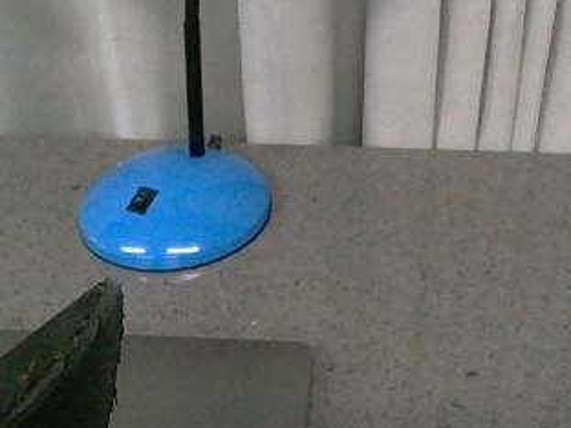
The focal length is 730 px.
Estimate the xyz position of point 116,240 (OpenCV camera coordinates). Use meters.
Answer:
(-0.113, 0.017, 0.510)

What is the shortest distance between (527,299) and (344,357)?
12.7 cm

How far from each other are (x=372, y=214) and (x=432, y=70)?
12.9 centimetres

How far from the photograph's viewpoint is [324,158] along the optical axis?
609 millimetres

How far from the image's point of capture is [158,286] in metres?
0.492

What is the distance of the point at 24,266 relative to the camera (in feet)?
1.693

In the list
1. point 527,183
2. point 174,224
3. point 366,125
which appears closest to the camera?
point 174,224

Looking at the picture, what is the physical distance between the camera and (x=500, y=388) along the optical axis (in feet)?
1.345

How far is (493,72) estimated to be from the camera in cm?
56.2

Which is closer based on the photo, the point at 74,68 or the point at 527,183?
the point at 527,183

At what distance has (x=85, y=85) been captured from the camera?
659mm

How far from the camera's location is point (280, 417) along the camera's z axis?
396 millimetres

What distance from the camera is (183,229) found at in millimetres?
509

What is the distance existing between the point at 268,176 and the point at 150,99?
12.6 centimetres

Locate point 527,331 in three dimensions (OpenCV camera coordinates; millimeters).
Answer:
(149, 72, 443)

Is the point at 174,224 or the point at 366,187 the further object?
the point at 366,187

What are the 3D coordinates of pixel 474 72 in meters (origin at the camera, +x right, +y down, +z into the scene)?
(0.151, -0.113, 0.562)

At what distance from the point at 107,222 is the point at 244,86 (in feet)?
0.562

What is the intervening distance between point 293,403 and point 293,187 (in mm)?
212

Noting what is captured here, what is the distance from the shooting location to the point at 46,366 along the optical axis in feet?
0.272

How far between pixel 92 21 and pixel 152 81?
68 mm

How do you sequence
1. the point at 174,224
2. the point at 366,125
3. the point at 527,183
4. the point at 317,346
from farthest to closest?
the point at 366,125, the point at 527,183, the point at 174,224, the point at 317,346
